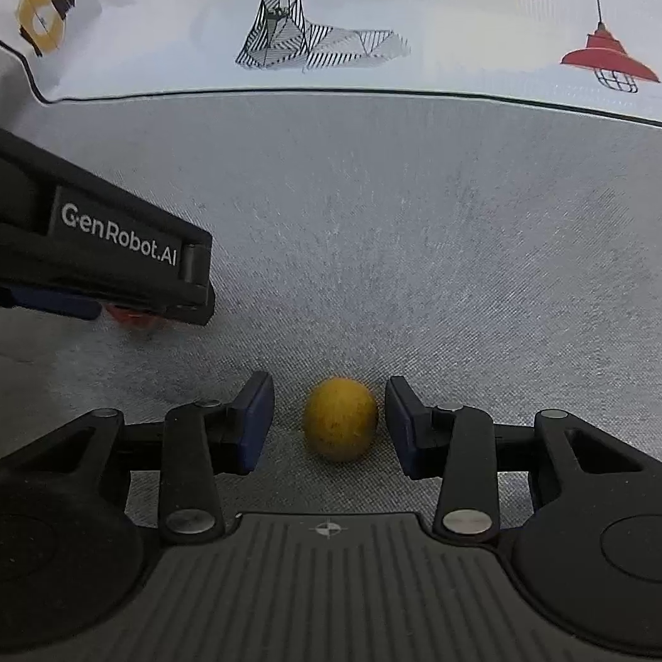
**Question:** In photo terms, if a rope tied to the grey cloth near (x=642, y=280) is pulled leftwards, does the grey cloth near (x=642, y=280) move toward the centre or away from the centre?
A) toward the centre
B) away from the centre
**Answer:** A

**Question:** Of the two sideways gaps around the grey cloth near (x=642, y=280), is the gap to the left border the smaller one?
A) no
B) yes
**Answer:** A

